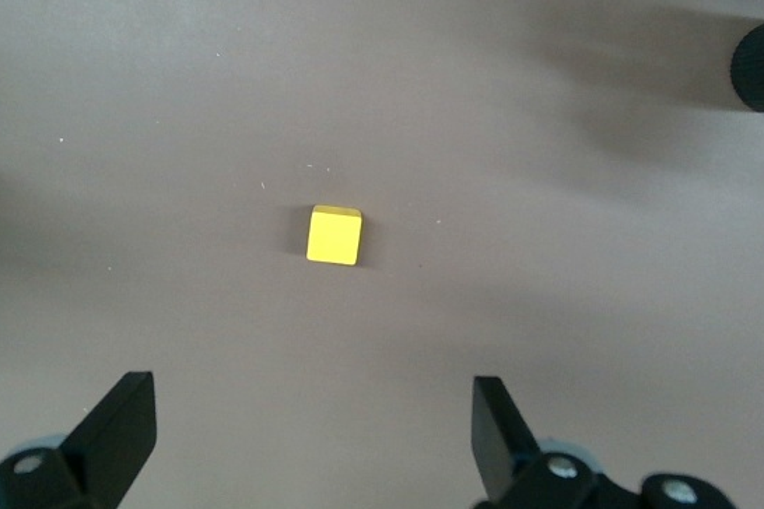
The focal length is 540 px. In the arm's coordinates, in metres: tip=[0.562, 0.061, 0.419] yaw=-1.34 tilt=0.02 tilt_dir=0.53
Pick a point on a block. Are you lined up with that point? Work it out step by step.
Block: at (335, 235)
Going straight down, the gripper lands at: (342, 216)
Gap right in the image ≈ -0.007 m
Gap up in the image ≈ -0.019 m
Image right, in the arm's axes = (cos(yaw), sin(yaw)) = (cos(-1.34), sin(-1.34)) = (0.229, -0.973)
Image up, in the arm's axes = (-sin(yaw), cos(yaw)) = (0.973, 0.229)
Move = gap right * image right + gap up * image up = -0.007 * (0.229, -0.973) + (-0.019) * (0.973, 0.229) = (-0.020, 0.002) m
Target = tip + move = (0.562, 0.061) + (-0.020, 0.002) = (0.542, 0.063) m
Length of the move = sqrt((-0.020)^2 + 0.002^2) = 0.02010 m
Lined up (within 0.02 m)? 0.02010 >= 0.02, so no
